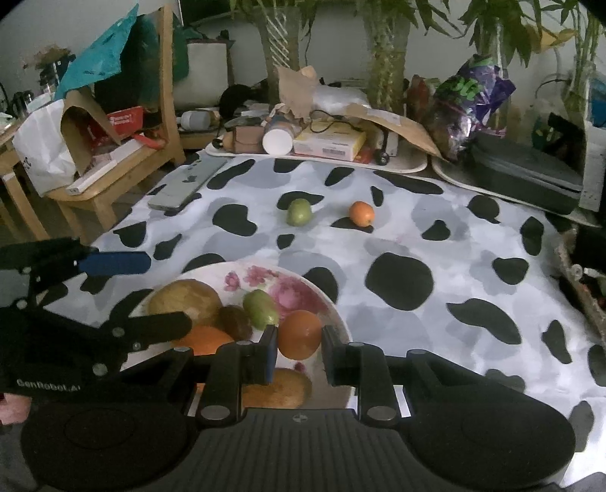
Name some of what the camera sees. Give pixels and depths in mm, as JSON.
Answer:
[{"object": "small orange", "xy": [300, 339], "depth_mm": 133}, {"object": "counter", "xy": [436, 242], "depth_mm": 304}, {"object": "floral plate", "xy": [326, 299], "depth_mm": 228}, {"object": "green fruit", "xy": [299, 212], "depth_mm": 336}]

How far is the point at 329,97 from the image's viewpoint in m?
0.509

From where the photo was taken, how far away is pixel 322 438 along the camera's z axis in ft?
0.162

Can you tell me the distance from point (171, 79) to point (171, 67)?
0.044 m

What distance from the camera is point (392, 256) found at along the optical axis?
298 millimetres

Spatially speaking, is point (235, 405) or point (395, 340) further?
point (395, 340)

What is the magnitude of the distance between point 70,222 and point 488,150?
124.5 cm

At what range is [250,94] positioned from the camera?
32.77 inches

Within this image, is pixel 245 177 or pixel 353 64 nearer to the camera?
pixel 245 177

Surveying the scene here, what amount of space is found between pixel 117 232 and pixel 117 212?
1.535 feet

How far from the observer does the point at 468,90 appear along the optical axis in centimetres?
34.3

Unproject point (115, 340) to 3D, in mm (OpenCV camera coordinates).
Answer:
(-90, 37, 113)

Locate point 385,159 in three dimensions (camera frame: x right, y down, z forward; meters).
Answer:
(0.144, -0.174, 0.440)

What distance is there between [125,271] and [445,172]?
17.92 inches

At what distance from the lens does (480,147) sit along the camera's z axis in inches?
13.78

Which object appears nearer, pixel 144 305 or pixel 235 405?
pixel 235 405

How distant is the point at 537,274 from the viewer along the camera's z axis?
9.92 inches

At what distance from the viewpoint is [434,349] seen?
8.32 inches
